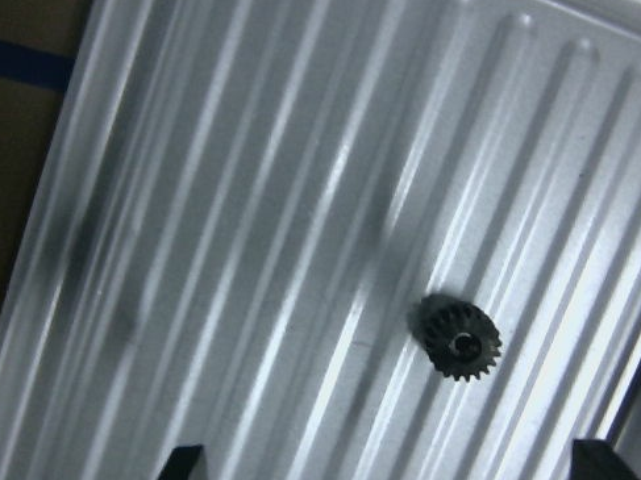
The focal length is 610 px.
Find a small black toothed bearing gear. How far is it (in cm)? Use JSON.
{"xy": [461, 339], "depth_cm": 18.2}
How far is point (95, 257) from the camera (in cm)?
18.0
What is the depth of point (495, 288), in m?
0.189
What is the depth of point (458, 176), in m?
0.183
